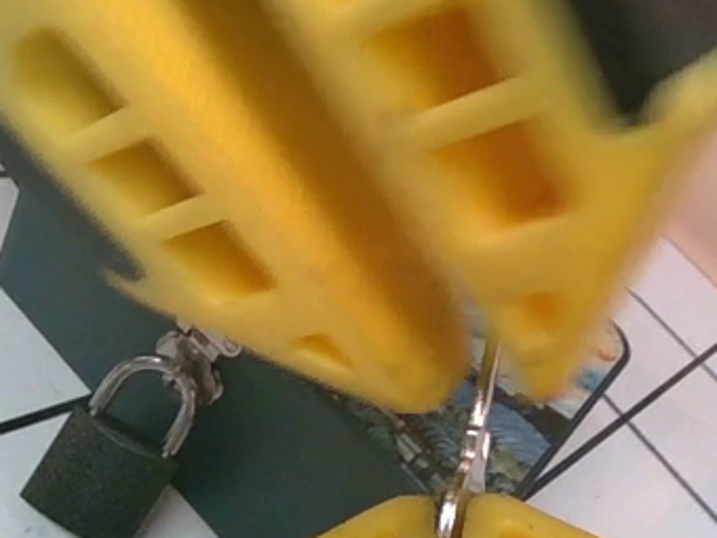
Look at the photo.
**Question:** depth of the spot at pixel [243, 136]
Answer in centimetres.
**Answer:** Roughly 6.7 centimetres

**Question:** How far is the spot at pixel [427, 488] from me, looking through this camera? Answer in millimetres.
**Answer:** Roughly 197 millimetres

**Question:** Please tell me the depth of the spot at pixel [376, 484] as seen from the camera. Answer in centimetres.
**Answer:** Roughly 20.3 centimetres

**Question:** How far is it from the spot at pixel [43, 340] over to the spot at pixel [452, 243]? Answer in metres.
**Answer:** Roughly 0.231 metres

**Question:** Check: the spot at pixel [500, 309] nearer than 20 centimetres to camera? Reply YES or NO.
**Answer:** YES

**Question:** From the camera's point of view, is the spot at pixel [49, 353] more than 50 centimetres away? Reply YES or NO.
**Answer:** NO

